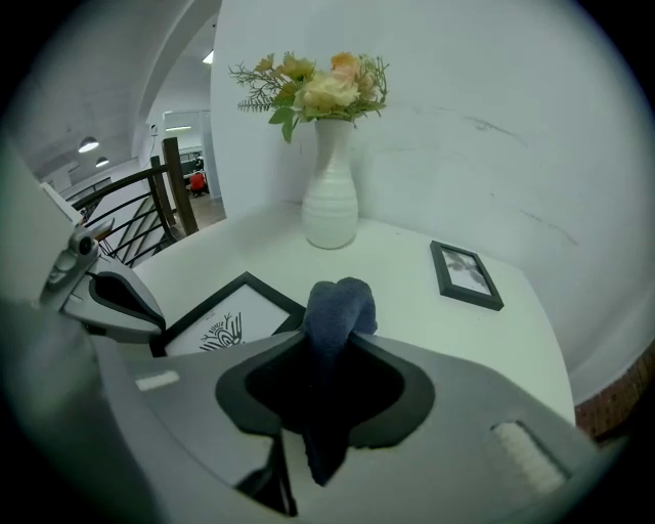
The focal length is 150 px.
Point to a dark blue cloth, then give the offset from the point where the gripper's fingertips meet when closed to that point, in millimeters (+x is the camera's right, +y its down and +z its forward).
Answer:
(340, 302), offset (15, -20, 0)

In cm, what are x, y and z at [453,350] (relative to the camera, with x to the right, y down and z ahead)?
(13.7, 10.3, 12.5)

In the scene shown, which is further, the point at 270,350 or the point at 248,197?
the point at 248,197

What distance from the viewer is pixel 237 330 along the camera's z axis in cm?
13.6

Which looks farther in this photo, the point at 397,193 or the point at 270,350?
the point at 397,193

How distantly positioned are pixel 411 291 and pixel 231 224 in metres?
0.417

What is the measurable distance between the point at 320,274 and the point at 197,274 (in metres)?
0.202

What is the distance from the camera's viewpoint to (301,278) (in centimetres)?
21.4

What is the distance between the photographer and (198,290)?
182 millimetres

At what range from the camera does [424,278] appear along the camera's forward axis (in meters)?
0.221

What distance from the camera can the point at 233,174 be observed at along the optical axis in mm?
574

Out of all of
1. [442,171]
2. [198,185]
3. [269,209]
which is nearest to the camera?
[442,171]

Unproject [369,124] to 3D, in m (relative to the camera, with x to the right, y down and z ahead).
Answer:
(0.097, -0.308, 0.289)

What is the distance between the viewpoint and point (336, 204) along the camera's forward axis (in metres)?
0.222

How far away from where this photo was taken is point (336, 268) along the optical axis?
0.770ft

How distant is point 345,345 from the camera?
0.296 ft

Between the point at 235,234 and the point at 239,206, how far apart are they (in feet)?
1.441

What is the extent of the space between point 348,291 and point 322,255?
0.498ft

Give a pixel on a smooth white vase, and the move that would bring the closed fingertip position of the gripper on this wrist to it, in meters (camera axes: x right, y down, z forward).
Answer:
(330, 211), offset (0.010, -0.120, 0.119)
